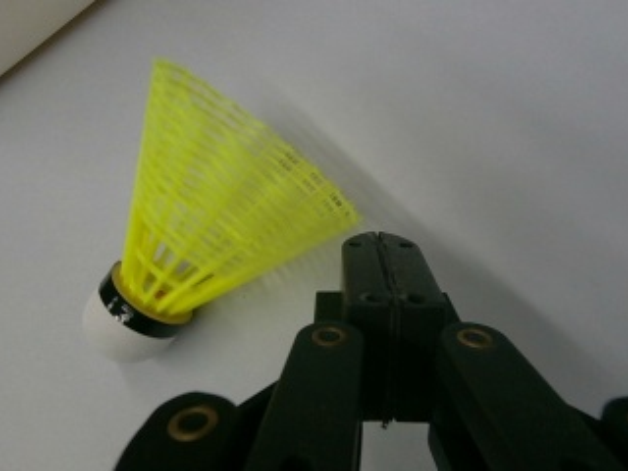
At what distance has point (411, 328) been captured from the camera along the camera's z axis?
7.4 cm

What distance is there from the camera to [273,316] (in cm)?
13.1

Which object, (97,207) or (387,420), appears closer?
(387,420)

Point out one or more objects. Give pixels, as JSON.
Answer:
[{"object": "yellow shuttlecock", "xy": [212, 236]}]

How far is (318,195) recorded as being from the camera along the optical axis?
0.417 feet

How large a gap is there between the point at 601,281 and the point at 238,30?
161 mm

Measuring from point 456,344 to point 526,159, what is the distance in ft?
0.274

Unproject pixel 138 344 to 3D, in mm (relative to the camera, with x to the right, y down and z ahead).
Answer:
(-50, 31, 124)

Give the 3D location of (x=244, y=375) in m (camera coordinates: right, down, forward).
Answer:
(-0.020, 0.041, 0.127)

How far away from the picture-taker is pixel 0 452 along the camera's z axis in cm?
14.1

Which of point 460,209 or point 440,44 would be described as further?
point 440,44

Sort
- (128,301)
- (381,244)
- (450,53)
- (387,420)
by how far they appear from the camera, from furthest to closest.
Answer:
(450,53), (128,301), (381,244), (387,420)

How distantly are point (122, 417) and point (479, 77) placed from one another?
158 millimetres

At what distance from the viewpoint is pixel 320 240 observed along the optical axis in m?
0.126

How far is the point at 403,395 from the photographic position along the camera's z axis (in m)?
0.076

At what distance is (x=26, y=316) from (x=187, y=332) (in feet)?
0.217

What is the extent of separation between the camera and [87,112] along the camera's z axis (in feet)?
0.610

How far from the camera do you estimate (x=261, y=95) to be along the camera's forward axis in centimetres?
16.3
